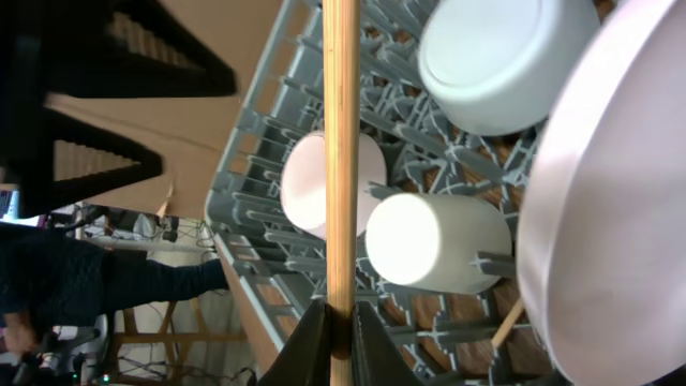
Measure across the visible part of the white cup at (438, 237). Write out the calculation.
Physical span ≈ 5.9 cm
Endpoints: (434, 289), (443, 195)
Span in pixels = √((443 − 434)² + (289 − 195)²) = 94 px
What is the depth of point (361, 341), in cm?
6.9
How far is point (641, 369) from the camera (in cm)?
14.6
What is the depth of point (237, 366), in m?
2.08
